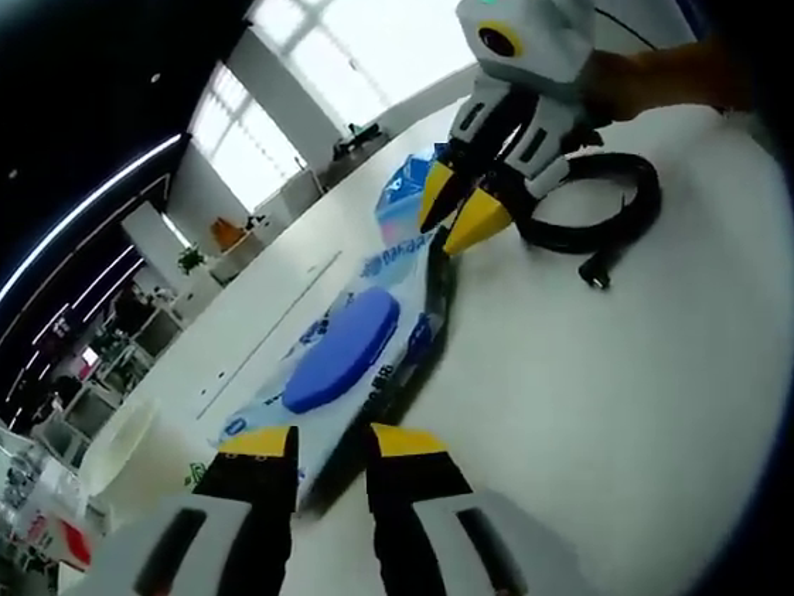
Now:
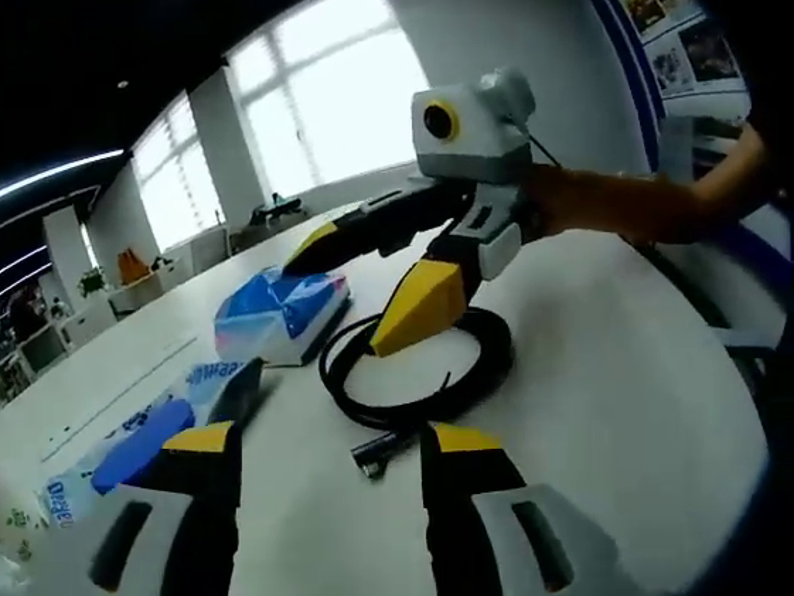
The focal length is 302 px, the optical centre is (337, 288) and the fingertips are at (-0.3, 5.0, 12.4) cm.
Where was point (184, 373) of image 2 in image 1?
[356, 271]
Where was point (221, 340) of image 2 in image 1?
[387, 228]
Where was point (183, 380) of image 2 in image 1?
[357, 277]
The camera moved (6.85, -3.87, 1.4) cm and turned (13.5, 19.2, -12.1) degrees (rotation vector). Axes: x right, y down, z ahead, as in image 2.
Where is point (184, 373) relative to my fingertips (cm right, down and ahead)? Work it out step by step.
Match in image 1: (356, 271)
Lens distortion: too large to triangulate
Estimated depth ≈ 26.2 cm
Right of the camera ≈ -15.1 cm
Down from the camera ≈ 8.4 cm
Offset = (right, down, depth) − fingertips = (-15.1, 8.4, 26.2) − (-0.3, 5.0, 12.4) = (-14.8, 3.4, 13.8) cm
If I closed now, would that point be between the fingertips? no
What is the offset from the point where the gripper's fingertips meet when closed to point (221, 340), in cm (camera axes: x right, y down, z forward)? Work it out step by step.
Match in image 1: (387, 228)
Lens distortion: too large to triangulate
Estimated depth ≈ 27.5 cm
Right of the camera ≈ -11.3 cm
Down from the camera ≈ 5.1 cm
Offset = (right, down, depth) − fingertips = (-11.3, 5.1, 27.5) − (-0.3, 5.0, 12.4) = (-11.0, 0.1, 15.1) cm
If I closed now, would that point be between the fingertips? no
